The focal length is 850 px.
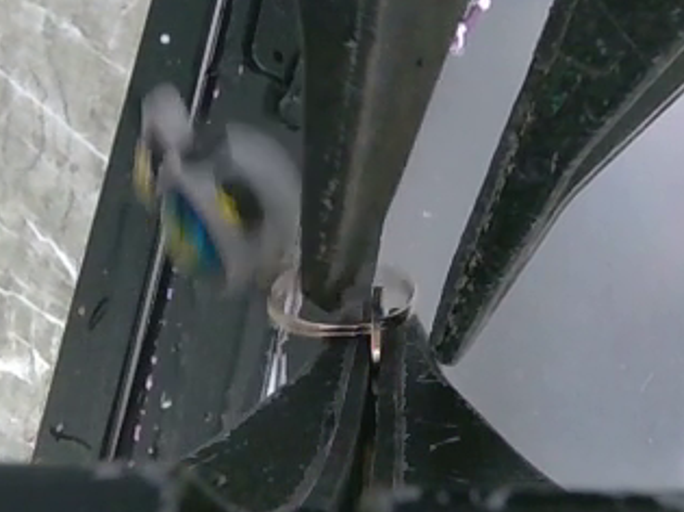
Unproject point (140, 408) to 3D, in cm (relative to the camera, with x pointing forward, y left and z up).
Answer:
(39.5, 9.0, -6.9)

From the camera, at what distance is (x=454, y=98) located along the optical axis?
51.2 cm

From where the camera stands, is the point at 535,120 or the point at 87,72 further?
the point at 87,72

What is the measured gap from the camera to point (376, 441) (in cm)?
9.0

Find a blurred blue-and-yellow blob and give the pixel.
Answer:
(211, 205)

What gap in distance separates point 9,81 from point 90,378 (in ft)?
0.430

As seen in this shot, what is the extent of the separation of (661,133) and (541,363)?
228mm

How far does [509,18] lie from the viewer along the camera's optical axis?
544 mm

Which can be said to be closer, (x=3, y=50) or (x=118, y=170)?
(x=3, y=50)

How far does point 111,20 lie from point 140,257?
0.108m

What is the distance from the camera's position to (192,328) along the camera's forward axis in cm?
40.9

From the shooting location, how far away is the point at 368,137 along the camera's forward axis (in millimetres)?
107

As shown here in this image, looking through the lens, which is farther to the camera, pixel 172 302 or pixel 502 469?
pixel 172 302

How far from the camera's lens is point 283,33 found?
0.437 metres

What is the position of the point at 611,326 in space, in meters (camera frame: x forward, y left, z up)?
(0.602, -0.195, -0.051)

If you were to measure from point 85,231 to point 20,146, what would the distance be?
0.146 ft

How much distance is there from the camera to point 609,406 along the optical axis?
59.7cm

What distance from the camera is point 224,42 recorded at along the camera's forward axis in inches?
16.73

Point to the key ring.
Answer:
[339,302]
